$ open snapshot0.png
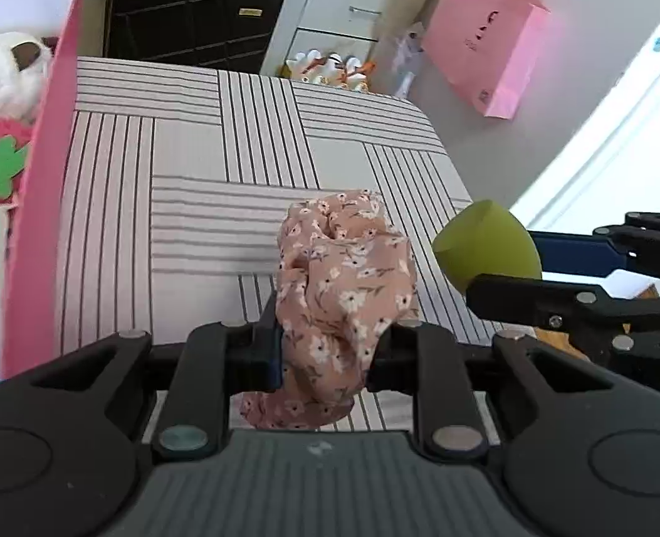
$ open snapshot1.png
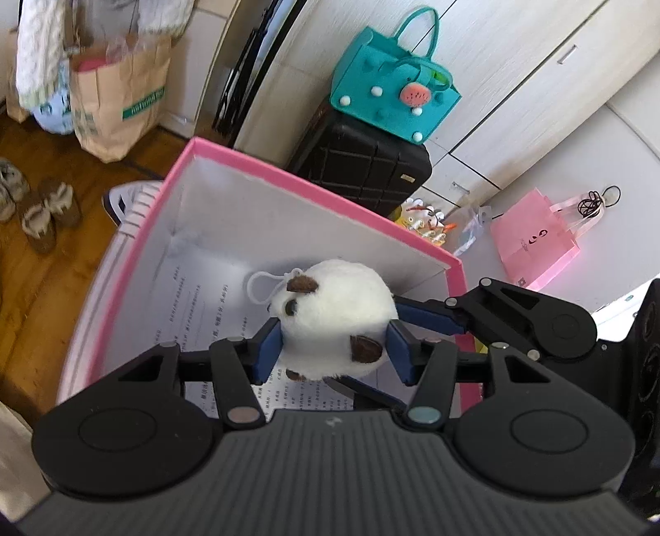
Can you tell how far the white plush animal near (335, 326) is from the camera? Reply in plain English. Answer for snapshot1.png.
It's 0.146 m away.
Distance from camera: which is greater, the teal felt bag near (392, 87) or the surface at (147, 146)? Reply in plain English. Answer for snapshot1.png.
The surface at (147, 146), it's more distant.
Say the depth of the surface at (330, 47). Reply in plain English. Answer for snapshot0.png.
I'd estimate 1.202 m.
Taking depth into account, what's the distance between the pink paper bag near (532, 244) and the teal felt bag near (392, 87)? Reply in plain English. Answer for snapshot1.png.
Around 0.675 m, point to point.
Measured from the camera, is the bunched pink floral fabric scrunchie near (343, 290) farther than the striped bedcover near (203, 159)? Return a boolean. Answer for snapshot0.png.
false
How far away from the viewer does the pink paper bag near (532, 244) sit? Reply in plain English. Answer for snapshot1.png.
I'd say 0.869 m.
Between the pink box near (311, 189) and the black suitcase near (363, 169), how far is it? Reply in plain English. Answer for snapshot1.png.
That's roughly 0.664 m.
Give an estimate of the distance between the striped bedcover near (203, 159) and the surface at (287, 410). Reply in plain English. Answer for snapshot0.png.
I get 0.240 m.
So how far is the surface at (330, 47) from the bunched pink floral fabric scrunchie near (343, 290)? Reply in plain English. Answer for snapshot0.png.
It comes to 1.245 m.
